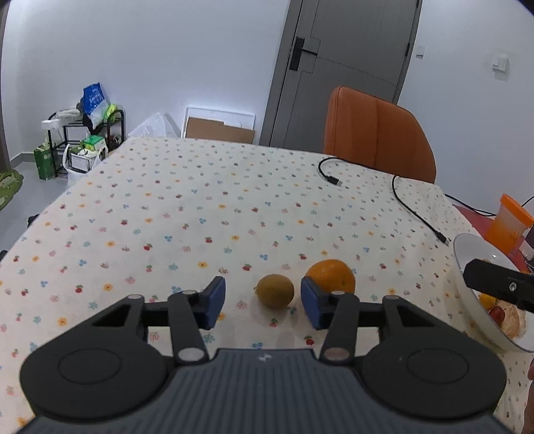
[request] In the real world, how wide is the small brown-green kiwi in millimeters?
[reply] About 27 millimetres.
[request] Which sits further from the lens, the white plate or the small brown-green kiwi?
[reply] The white plate, I'd say.
